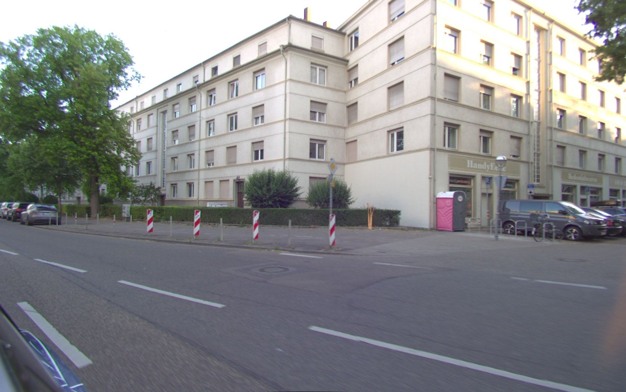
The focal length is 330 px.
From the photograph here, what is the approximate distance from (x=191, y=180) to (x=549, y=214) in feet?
101

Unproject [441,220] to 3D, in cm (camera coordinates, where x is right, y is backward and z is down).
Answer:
(791, -1928, 147)

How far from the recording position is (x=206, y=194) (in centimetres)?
3290

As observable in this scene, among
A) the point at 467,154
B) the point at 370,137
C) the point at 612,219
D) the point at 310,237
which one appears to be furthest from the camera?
the point at 370,137

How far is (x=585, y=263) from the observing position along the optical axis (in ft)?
25.9

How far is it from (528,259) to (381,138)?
51.9ft

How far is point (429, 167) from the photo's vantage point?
64.3 ft

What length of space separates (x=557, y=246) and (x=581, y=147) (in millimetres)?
23363

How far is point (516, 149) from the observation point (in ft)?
79.3

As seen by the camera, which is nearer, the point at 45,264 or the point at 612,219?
the point at 45,264

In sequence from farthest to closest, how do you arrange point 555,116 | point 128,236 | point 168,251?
point 555,116 > point 128,236 > point 168,251

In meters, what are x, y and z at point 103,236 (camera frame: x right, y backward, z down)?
(-9.89, -15.71, 1.93)

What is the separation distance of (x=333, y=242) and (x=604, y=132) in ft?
113

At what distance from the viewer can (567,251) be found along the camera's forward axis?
10143 millimetres

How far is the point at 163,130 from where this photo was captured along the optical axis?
133 ft

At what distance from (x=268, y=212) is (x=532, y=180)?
1947cm

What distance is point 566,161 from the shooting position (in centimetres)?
2740

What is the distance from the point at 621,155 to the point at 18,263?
46.2 m

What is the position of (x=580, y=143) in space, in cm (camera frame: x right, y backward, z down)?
(2403, -2865, -435)

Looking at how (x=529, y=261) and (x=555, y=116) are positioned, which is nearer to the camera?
(x=529, y=261)

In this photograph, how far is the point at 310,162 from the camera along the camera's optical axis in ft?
85.0

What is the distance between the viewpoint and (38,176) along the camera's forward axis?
35463 millimetres
